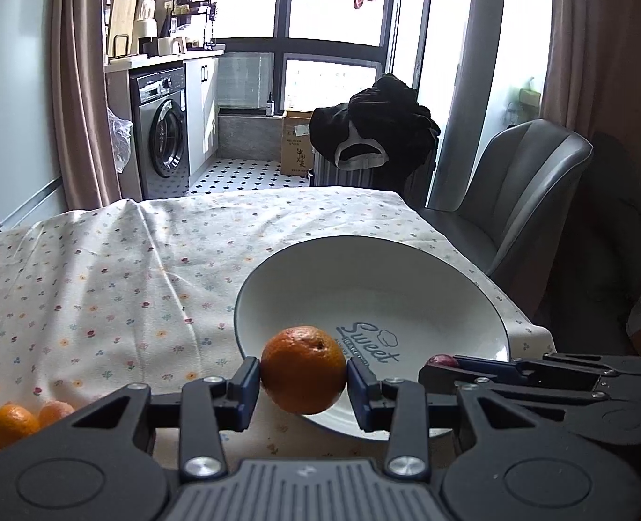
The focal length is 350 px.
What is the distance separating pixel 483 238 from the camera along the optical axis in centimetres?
107.1

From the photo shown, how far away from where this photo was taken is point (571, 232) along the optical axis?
103.1cm

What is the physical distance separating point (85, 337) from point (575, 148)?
1.07m

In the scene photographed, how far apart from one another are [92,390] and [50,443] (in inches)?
7.27

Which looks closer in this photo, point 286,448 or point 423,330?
point 286,448

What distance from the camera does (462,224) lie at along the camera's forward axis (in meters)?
1.13

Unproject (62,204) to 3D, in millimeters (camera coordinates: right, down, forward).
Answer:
(-856, -202, 922)

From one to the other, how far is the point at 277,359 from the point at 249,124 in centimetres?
268.5

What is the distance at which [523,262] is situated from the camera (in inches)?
34.21

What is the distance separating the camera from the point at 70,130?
2.794 feet

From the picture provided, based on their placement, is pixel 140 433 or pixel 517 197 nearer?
pixel 140 433

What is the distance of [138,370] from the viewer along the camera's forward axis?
219 mm

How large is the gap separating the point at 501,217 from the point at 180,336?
3.482 ft

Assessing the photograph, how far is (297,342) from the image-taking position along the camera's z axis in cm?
14.0

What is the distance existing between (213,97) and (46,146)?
1744 millimetres

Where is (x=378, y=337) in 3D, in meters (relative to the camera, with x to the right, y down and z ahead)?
(0.046, 0.060, 0.270)

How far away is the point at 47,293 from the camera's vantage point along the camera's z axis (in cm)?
26.5

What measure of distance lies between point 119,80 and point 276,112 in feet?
5.04

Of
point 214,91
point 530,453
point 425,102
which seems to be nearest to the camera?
point 530,453

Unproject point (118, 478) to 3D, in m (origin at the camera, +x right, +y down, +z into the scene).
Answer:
(-0.036, 0.039, 0.045)

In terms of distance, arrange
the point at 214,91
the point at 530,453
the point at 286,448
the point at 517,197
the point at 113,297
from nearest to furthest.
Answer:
1. the point at 530,453
2. the point at 286,448
3. the point at 113,297
4. the point at 517,197
5. the point at 214,91

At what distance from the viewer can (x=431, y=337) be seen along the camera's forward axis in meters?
0.28

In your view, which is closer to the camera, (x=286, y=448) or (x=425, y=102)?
(x=286, y=448)
